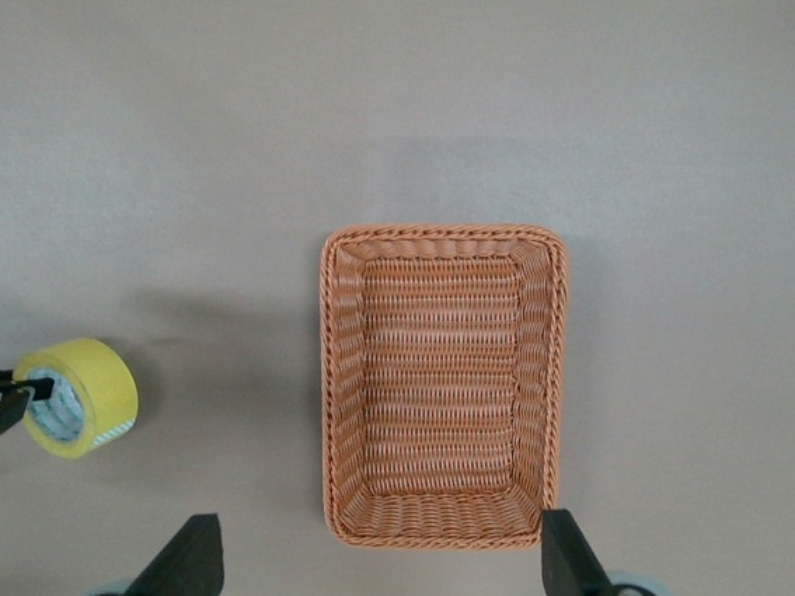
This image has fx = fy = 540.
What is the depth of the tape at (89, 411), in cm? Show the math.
Real size: about 11.1 cm
Edges: (59, 343), (94, 447)
Apparent size = sqrt((94 - 59)^2 + (447 - 343)^2) = 110 px
Depth = focal length * real size / apparent size = 540 * 11.1 / 110 = 54.5 cm
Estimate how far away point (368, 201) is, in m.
0.590
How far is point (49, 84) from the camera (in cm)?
58.1
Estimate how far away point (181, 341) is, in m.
0.616
